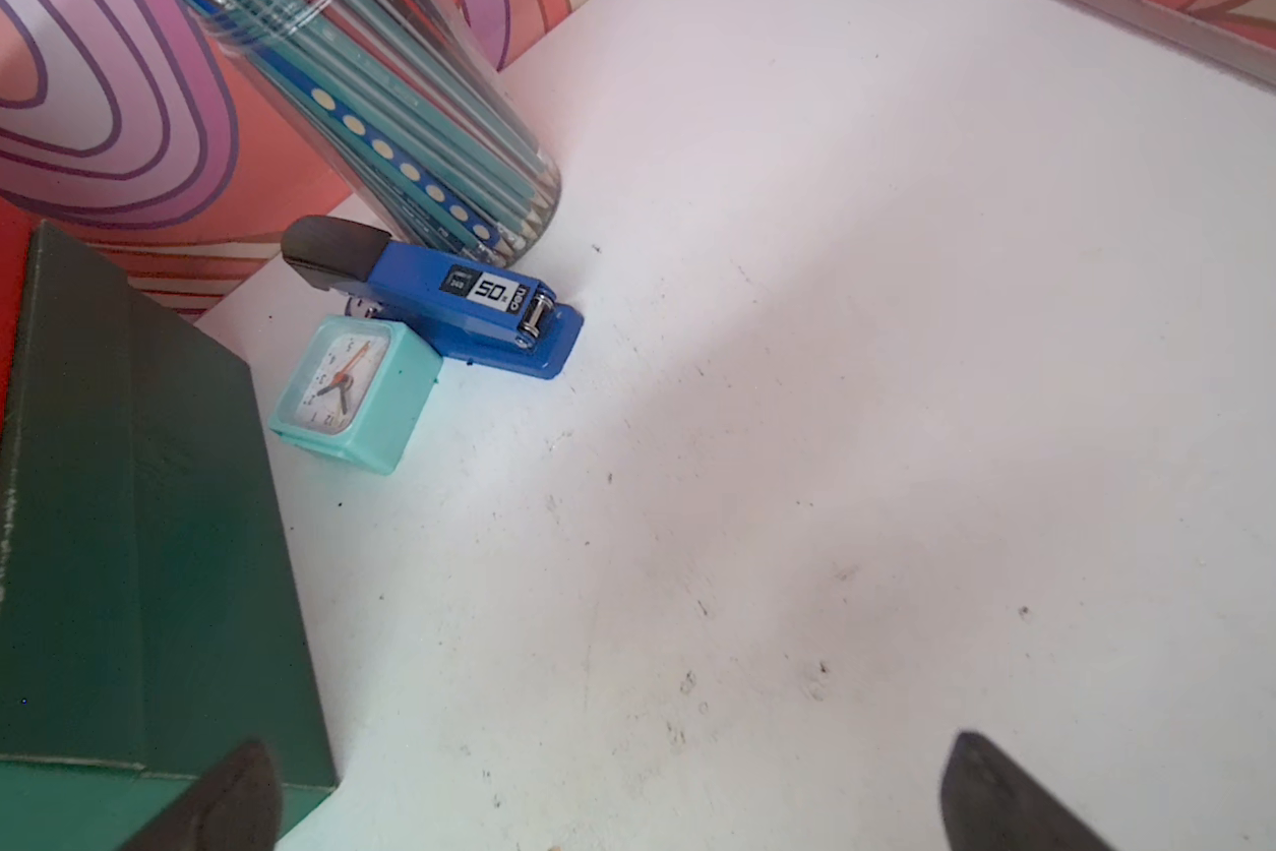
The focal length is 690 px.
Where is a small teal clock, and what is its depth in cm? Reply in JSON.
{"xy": [354, 400], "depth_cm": 30.2}
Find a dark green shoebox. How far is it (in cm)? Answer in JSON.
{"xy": [136, 632], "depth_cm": 21.5}
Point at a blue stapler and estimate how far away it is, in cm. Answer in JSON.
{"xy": [489, 315], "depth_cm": 27.9}
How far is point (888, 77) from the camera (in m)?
0.303
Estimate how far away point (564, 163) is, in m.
0.367
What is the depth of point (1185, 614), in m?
0.172
